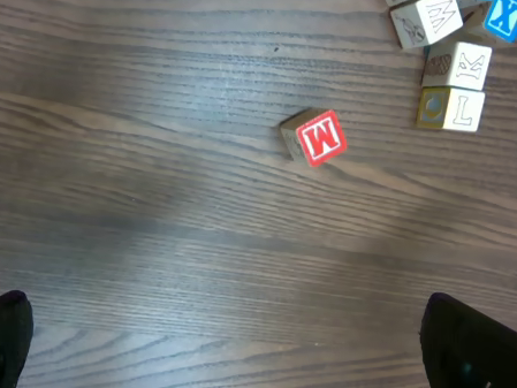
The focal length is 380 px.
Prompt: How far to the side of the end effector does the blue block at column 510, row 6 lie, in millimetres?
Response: 203 millimetres right, approximately.

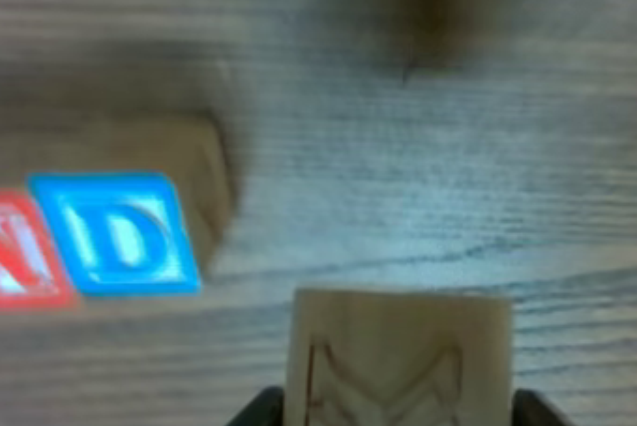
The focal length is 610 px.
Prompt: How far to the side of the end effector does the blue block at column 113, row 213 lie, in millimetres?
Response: 58 millimetres left, approximately.

